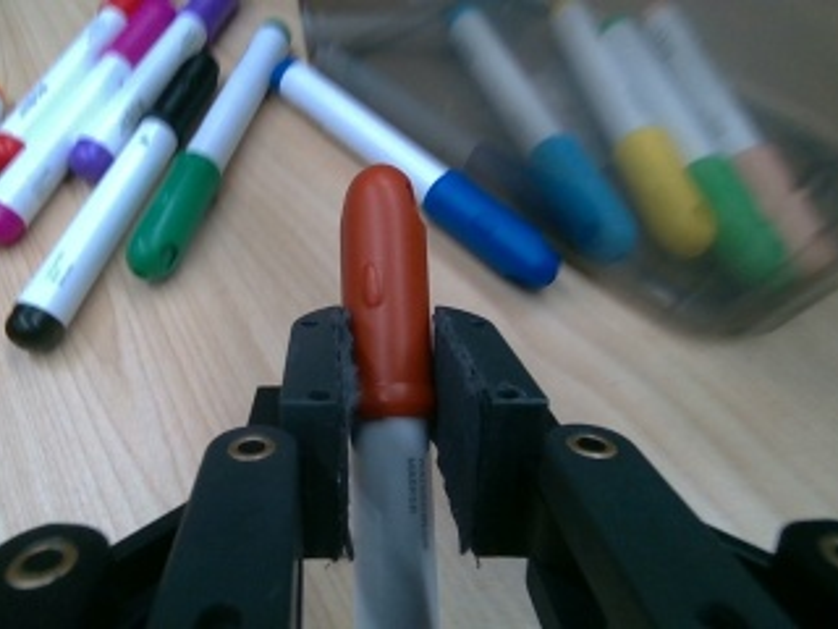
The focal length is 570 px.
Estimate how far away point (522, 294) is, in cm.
17.8
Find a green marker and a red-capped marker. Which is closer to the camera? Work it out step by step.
Green marker: pixel (179, 205), depth ≈ 18.0 cm
Red-capped marker: pixel (383, 242), depth ≈ 11.6 cm
Compare the depths: 11.6 < 18.0
Closer: red-capped marker
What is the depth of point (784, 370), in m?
0.164
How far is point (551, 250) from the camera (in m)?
0.170
